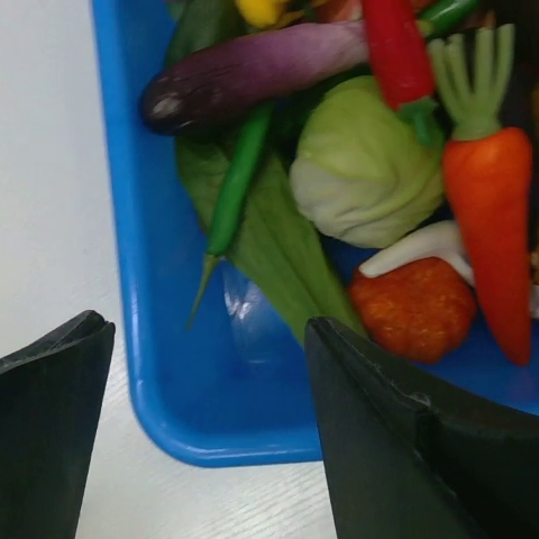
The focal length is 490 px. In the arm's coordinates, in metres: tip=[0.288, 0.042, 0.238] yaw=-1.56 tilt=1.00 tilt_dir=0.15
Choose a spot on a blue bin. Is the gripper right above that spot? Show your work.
Blue bin: at (156, 280)
Going straight down, the gripper lands at: (270, 325)
Error right in the image ≈ -0.055 m
Error up in the image ≈ 0.025 m
Image right, in the arm's axes = (cos(yaw), sin(yaw)) = (cos(-1.56), sin(-1.56)) = (0.011, -1.000)
Image up, in the arm's axes = (-sin(yaw), cos(yaw)) = (1.000, 0.011)
Move = error right × image right + error up × image up = -0.055 × (0.011, -1.000) + 0.025 × (1.000, 0.011) = (0.024, 0.055) m
Target = tip + move = (0.288, 0.042) + (0.024, 0.055) = (0.312, 0.097) m
Distance to move = √(0.024² + 0.055²) = 0.060 m
Lined up (within 0.02 m)? 0.060 ≥ 0.02, so no
